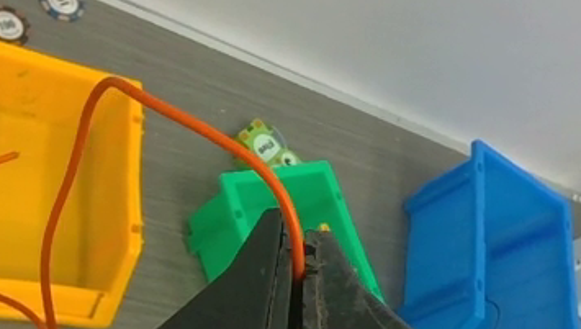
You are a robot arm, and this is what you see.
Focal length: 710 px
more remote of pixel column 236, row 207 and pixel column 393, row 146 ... pixel column 393, row 146
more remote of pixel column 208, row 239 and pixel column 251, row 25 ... pixel column 251, row 25
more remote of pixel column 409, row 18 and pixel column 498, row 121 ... pixel column 498, row 121
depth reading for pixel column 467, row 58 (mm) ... 788
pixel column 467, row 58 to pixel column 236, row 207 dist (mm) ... 368
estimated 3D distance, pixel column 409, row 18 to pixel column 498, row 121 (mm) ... 242
